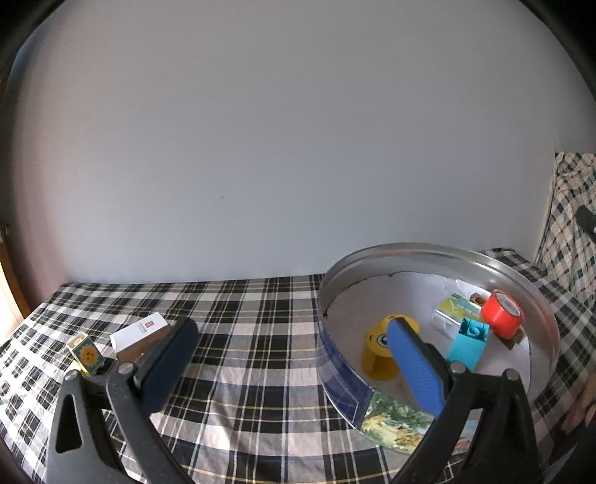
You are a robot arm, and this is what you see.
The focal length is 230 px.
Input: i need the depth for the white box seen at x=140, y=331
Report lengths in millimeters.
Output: 211 millimeters
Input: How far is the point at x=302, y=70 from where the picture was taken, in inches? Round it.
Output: 10 inches
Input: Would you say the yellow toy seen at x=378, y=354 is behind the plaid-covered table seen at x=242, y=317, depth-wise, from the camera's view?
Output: No
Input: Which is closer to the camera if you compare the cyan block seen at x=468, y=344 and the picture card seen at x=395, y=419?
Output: The picture card
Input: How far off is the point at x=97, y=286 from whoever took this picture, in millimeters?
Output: 365 millimeters
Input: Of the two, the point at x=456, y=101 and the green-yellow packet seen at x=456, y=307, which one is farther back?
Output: The point at x=456, y=101
